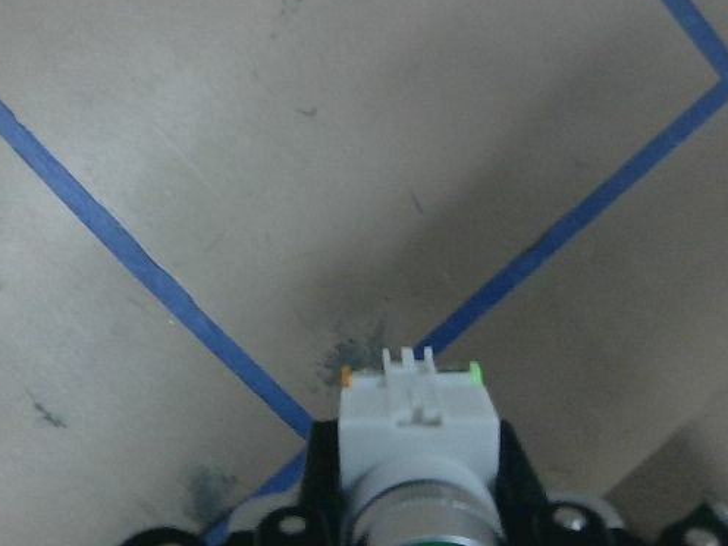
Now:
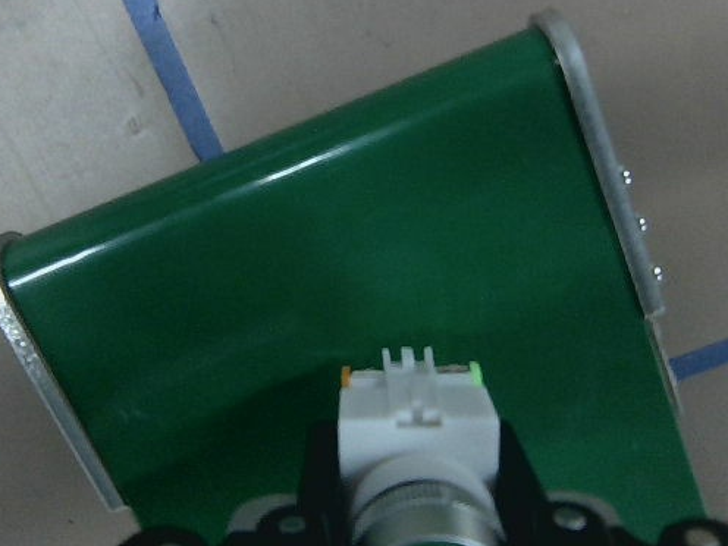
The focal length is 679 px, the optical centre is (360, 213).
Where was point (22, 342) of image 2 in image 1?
out of view
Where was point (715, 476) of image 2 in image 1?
out of view
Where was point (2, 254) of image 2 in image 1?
out of view
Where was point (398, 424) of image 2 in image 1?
moved
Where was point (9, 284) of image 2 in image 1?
out of view
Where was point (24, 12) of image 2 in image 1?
out of view
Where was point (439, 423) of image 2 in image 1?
moved
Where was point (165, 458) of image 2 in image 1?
out of view
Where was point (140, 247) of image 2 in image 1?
out of view
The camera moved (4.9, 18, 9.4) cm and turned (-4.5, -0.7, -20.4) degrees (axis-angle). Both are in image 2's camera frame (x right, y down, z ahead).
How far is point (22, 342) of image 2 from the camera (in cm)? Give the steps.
Same point in image 1: out of view, so can't triangulate
Estimated depth ≈ 17.5 cm
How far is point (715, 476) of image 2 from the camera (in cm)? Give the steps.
Same point in image 1: out of view, so can't triangulate
Estimated depth ≈ 26.7 cm
